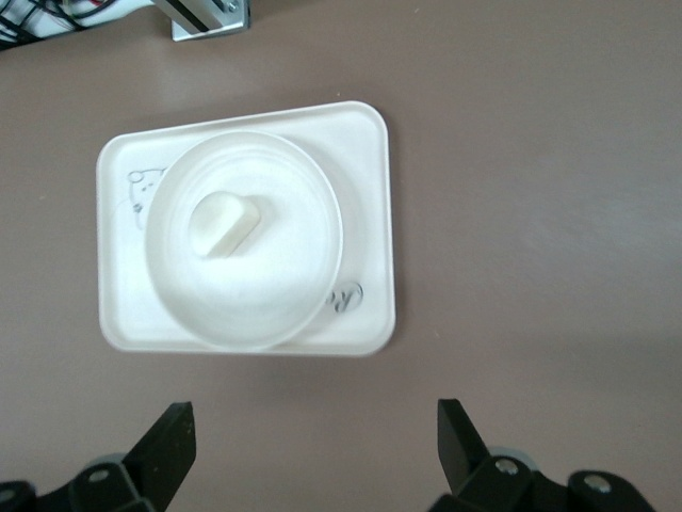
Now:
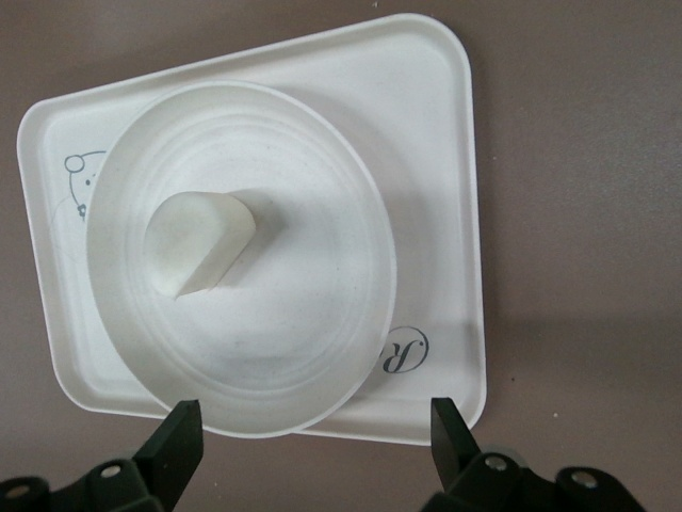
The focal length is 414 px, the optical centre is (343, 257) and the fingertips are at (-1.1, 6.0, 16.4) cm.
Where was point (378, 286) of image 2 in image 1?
[333, 253]
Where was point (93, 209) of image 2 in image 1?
[153, 202]
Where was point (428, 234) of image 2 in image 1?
[364, 224]
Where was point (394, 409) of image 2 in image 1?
[340, 336]
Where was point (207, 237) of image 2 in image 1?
[231, 217]
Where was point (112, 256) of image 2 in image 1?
[160, 234]
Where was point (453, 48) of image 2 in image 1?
[378, 120]
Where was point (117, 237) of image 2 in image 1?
[165, 222]
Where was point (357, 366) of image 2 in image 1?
[318, 302]
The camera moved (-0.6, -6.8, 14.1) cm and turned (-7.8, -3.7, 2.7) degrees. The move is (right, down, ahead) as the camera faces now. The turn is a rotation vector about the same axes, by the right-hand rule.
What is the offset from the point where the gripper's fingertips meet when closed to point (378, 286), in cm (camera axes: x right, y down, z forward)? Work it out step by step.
In image 1: (333, 253)
Lens distortion: small
Corrected for the turn = (333, 253) rotated by (7.8, 3.7, -2.7) degrees = (358, 196)
Disparity in y = 196 − 286 = -90 px
Pixels from centre = 196 − 257 = -61 px
Depth = (focal length × move down − pixels from centre × move ahead) / disparity = (414 × (-6.8) − (-61) × 14.1) / (-90) = (-2815.2 − (-860.1)) / (-90) = -1955.1 / (-90) = 21.7 cm
Right of the camera = (x − centre x) × depth / focal length = (378 − 343) × 21.7 / 414 = 1.8 cm
Down from the camera = (y − centre y) × depth / focal length = (286 − 257) × 21.7 / 414 = 1.5 cm
Offset = (right, down, depth) − fingertips = (1.8, 1.5, 21.7) − (-1.1, 6.0, 16.4) = (2.9, -4.5, 5.3) cm
If I closed now, would that point be between the fingertips? no
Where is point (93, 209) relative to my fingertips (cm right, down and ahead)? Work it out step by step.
In image 1: (153, 202)
Lens distortion: small
Corrected for the turn = (153, 202) rotated by (7.8, 3.7, -2.7) degrees = (176, 154)
Disparity in x = 176 − 93 = 83 px
Pixels from centre = 176 − 343 = -167 px
Depth = (focal length × move right − pixels from centre × move ahead) / disparity = (414 × (-0.6) − (-167) × 14.1) / 83 = (-248.4 − (-2354.7)) / 83 = 2106.3 / 83 = 25.4 cm
Right of the camera ≈ -15.6 cm
Down from the camera ≈ -3.0 cm
Offset = (right, down, depth) − fingertips = (-15.6, -3.0, 25.4) − (-1.1, 6.0, 16.4) = (-14.5, -9.0, 9.0) cm
If I closed now, would that point be between the fingertips? no
